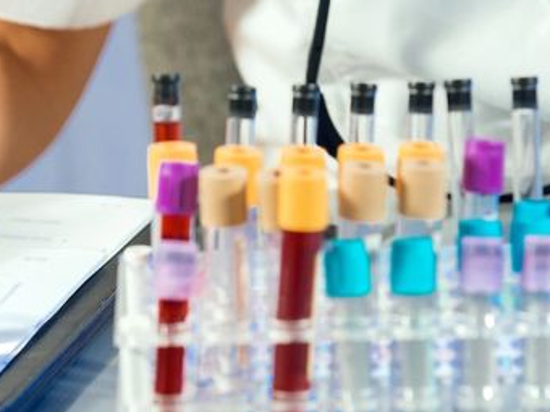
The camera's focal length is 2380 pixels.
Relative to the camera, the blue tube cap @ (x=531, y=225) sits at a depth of 0.93 m.
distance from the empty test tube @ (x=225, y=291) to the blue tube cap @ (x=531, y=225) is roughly 0.13 m
